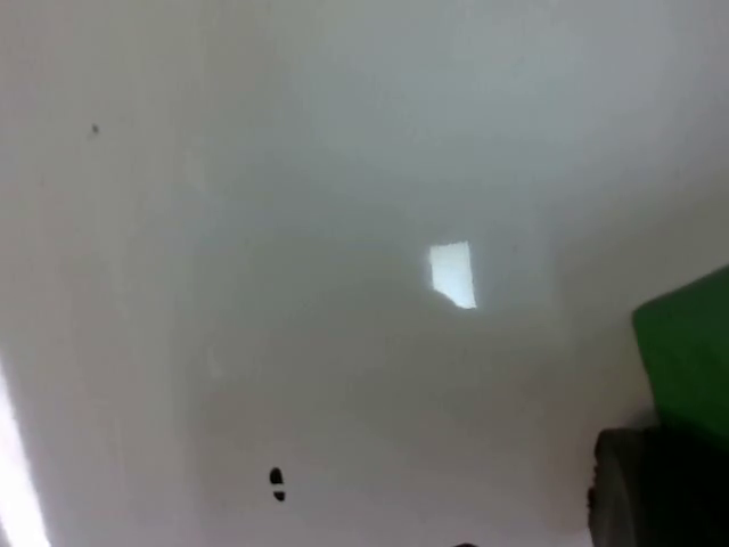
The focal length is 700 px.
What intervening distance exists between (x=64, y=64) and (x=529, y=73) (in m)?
0.074

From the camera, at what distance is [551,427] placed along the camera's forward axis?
0.125 m

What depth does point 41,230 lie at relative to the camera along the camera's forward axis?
0.107m

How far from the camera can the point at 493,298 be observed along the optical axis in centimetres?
12.0

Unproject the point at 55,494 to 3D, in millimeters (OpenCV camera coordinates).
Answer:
(-50, 33, 112)

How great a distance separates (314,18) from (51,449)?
0.261 feet

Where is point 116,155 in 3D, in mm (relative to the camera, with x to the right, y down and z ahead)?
(-39, -20, 108)

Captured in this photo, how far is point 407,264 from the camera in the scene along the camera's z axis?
0.385ft

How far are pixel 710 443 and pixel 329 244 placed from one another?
6.6 cm

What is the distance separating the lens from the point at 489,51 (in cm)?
11.8

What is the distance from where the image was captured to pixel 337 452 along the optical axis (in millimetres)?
119

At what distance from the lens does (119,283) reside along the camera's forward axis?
110 mm

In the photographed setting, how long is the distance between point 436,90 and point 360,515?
0.075 meters

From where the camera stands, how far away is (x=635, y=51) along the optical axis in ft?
0.403

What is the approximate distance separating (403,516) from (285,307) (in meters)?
0.043

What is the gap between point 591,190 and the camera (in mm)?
122

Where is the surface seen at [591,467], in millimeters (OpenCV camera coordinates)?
(40, 33, 128)

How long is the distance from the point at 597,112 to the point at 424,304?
0.046 meters
